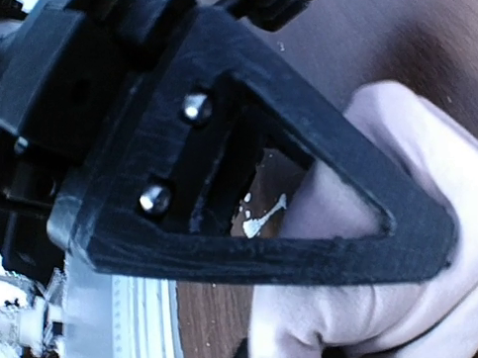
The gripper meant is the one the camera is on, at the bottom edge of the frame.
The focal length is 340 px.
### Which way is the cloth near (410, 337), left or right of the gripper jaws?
Right

